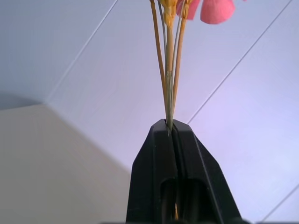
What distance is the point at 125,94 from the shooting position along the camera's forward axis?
2.018ft

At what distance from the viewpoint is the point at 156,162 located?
0.212ft

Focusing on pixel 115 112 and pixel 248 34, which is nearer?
pixel 248 34

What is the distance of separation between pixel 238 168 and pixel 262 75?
0.301 metres

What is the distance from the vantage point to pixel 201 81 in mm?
563

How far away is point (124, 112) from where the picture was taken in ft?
2.056

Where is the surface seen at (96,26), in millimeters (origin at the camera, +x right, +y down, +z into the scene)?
(-171, -283, 593)

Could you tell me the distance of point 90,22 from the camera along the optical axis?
0.595 metres

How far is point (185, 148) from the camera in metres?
0.070

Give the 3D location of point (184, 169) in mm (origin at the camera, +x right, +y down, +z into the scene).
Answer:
(12, 19, 63)

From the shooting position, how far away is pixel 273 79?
1.729 feet

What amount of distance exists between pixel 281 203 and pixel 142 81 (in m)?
0.608

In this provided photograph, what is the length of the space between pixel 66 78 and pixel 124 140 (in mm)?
298

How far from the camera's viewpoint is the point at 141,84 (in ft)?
1.970

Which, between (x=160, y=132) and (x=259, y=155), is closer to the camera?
(x=160, y=132)

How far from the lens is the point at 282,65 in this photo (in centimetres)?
51.5

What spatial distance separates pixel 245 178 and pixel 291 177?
138 mm

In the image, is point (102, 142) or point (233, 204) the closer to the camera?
point (233, 204)

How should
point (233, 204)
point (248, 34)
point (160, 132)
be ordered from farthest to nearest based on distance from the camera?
point (248, 34) → point (160, 132) → point (233, 204)

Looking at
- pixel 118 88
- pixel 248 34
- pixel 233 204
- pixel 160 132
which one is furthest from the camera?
pixel 118 88

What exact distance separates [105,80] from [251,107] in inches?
18.43

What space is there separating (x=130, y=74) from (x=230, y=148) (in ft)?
1.328

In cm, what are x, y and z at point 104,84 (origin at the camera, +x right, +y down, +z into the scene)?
(-15.3, -9.9, 62.3)
